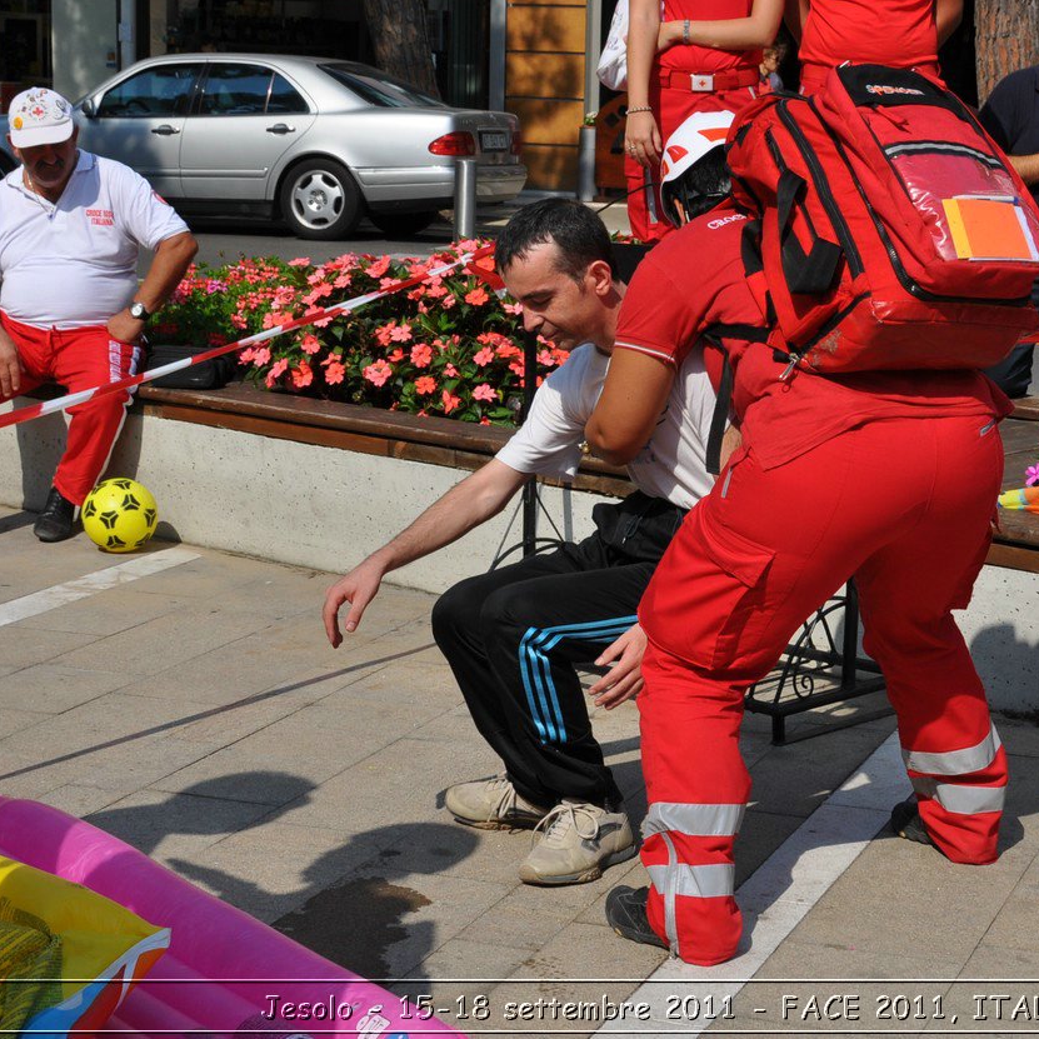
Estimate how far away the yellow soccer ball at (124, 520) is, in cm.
710.9
